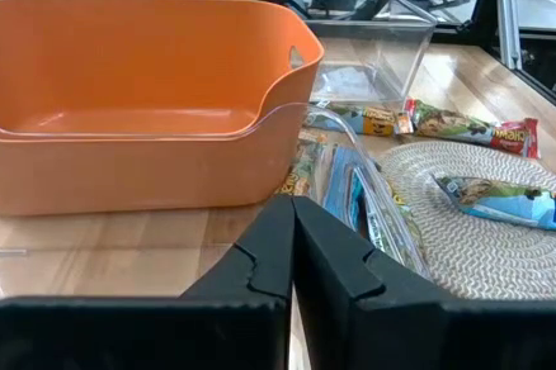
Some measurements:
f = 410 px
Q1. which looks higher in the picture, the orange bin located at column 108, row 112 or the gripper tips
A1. the orange bin located at column 108, row 112

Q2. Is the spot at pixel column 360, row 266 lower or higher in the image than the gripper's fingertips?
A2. lower

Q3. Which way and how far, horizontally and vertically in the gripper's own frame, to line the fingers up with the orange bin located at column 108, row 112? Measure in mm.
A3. 173 to the left, 60 down

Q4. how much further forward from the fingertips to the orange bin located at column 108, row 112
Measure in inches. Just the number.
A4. 12.9

